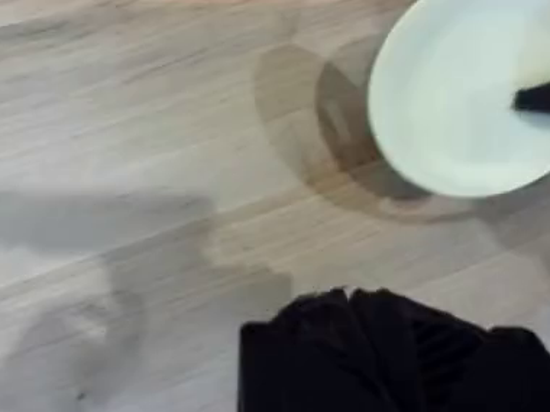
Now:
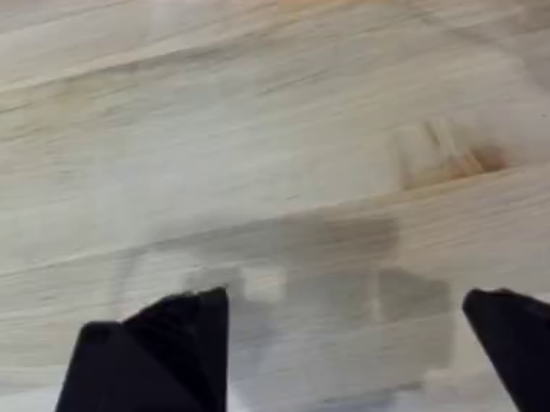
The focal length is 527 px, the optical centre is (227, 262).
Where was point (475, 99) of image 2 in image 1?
[363, 78]
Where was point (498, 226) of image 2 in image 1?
[399, 213]
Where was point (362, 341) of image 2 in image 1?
hidden
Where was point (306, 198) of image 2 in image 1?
[201, 204]
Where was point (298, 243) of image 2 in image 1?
[199, 258]
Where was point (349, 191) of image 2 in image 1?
[248, 191]
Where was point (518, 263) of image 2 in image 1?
[422, 249]
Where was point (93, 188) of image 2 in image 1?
out of view
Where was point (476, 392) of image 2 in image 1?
hidden
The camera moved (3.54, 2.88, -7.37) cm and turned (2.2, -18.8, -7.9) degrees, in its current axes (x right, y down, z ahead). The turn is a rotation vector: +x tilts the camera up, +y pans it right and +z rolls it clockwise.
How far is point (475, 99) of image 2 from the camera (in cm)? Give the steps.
In image 1: (363, 78)
Lens distortion: small
Corrected for the turn = (363, 78) rotated by (-2.2, 18.8, 7.9) degrees = (597, 109)
Parallax in x = 597 - 475 = 122 px
Pixels from centre = 597 - 227 = 370 px
Depth = (focal length × move right - pixels from centre × move ahead) / parallax = (527 × 3.54 - 370 × (-7.37)) / 122 = (1865.58 - (-2726.9)) / 122 = 4592.48 / 122 = 37.6 cm
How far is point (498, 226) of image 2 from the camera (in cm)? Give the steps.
In image 1: (399, 213)
Lens distortion: small
Corrected for the turn = (399, 213) rotated by (-2.2, 18.8, 7.9) degrees = (626, 268)
Parallax in x = 626 - 498 = 128 px
Pixels from centre = 626 - 227 = 399 px
Depth = (focal length × move right - pixels from centre × move ahead) / parallax = (527 × 3.54 - 399 × (-7.37)) / 128 = (1865.58 - (-2940.63)) / 128 = 4806.21 / 128 = 37.5 cm
